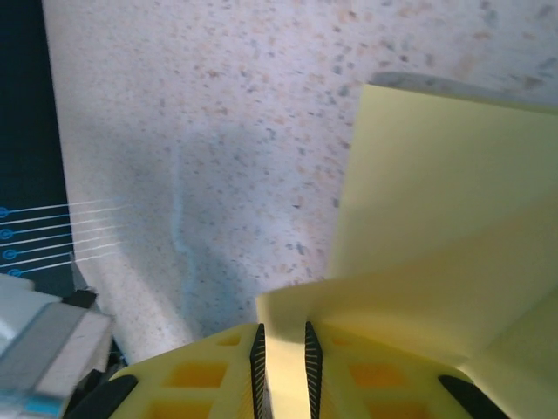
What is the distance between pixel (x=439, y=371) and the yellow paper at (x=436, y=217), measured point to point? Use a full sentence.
Between pixel (x=439, y=371) and the yellow paper at (x=436, y=217), the distance is 3.8 cm.

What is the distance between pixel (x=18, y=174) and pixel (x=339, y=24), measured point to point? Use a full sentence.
Between pixel (x=18, y=174) and pixel (x=339, y=24), the distance is 60.9 cm.

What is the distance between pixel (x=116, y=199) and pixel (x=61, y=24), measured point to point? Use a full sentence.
Between pixel (x=116, y=199) and pixel (x=61, y=24), the distance is 23.7 cm.

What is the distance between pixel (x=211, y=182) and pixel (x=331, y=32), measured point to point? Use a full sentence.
Between pixel (x=211, y=182) and pixel (x=331, y=32), the distance is 9.7 cm.

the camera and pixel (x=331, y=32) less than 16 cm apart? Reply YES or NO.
YES.

